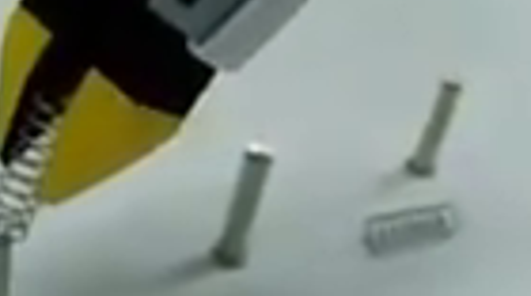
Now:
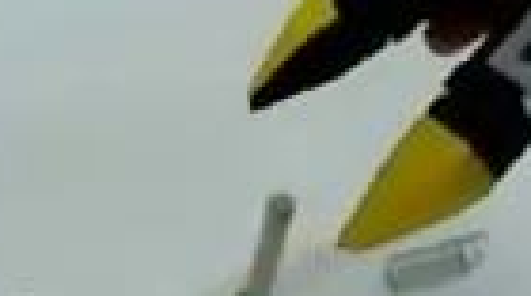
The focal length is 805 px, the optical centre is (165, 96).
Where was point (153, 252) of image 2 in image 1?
[132, 202]
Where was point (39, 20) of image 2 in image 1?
out of view
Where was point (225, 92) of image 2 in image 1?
hidden
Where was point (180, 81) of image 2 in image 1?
hidden
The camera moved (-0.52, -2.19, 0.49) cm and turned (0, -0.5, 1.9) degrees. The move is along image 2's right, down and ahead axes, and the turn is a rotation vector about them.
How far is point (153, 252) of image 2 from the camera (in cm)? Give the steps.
In image 1: (132, 202)
Lens distortion: small
Without the rotation = (132, 202) rotated by (0, 0.5, -1.9) degrees = (143, 203)
Disparity in y = 203 − 252 = -49 px
Pixels from centre = 203 − 96 = 107 px
Depth = (focal length × move down − pixels from centre × move ahead) ÷ disparity = (805 × (-2.19) − 107 × 0.49) ÷ (-49) = (-1762.95 − 52.43) ÷ (-49) = -1815.38 ÷ (-49) = 37.0 cm
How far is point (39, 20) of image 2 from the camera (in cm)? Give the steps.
In image 1: out of view, so can't triangulate
Depth ≈ 54.7 cm
